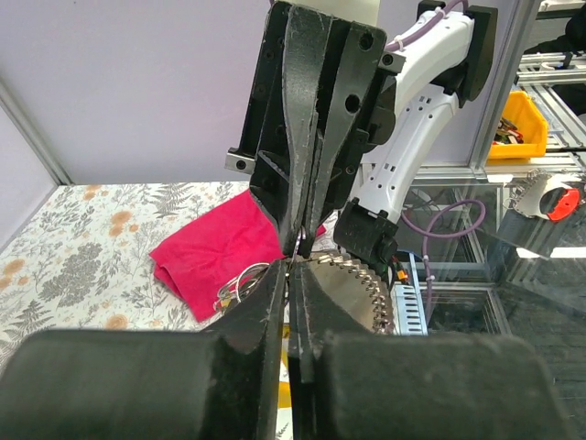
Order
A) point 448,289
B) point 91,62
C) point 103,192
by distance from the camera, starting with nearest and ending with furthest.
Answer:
point 448,289, point 91,62, point 103,192

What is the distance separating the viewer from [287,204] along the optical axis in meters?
0.150

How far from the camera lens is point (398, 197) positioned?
49.8 cm

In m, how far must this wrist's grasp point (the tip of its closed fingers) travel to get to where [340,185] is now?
0.083

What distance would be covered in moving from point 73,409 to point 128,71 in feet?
2.718

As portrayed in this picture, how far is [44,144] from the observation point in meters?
0.858

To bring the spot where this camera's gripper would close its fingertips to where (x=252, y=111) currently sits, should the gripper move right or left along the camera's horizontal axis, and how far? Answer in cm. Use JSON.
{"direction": "left", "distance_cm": 2.1}

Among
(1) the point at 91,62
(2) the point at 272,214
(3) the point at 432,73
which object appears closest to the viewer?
(2) the point at 272,214

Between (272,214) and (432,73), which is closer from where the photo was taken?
(272,214)

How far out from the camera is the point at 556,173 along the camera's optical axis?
751 mm

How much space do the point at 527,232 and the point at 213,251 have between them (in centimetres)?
57.8

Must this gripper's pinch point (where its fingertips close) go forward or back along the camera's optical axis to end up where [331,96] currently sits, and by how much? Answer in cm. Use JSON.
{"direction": "forward", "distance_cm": 2.1}

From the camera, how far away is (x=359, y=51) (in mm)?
173

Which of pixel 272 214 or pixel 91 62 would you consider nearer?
pixel 272 214

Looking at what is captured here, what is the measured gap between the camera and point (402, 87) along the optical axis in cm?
36.5

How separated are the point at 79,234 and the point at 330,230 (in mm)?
537

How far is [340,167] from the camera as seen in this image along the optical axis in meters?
0.208

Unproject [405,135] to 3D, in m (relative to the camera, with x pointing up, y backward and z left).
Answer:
(0.125, -0.496, -0.153)

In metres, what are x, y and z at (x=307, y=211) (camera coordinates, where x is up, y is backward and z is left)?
(0.006, -0.149, -0.005)

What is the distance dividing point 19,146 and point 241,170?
86.8cm

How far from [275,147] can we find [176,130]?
68.0 cm

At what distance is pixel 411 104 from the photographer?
0.498 metres

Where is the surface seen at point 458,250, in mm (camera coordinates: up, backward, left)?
(-46, -633, -291)

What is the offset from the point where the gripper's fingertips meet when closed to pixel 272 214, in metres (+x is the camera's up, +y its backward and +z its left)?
(0.024, -0.031, 0.008)

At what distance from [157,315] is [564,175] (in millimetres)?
848

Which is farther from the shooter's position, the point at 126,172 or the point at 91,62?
the point at 126,172

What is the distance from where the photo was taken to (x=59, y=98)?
773 mm
